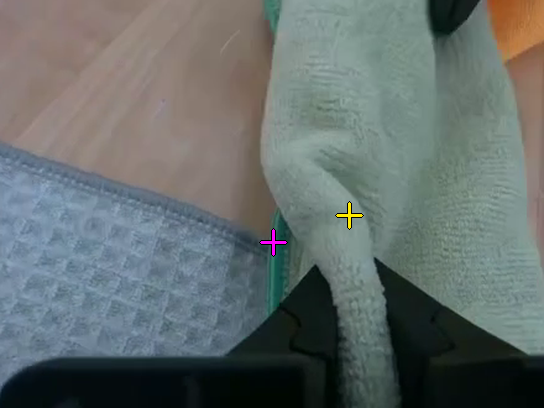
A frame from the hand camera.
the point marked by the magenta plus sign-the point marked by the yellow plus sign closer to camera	point marked by the yellow plus sign
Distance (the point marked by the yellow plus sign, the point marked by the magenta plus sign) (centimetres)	3.8
